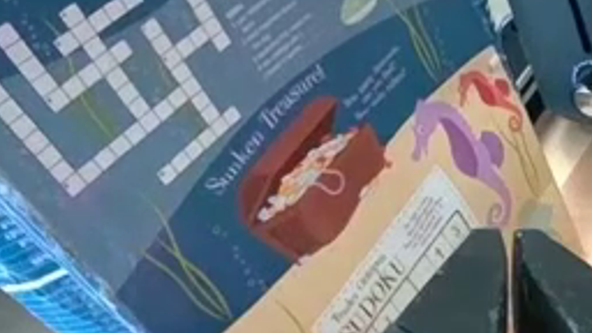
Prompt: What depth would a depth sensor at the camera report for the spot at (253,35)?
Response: Approximately 0.270 m.

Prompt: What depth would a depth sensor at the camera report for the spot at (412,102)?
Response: Approximately 0.320 m.

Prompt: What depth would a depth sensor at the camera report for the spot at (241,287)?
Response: Approximately 0.284 m.

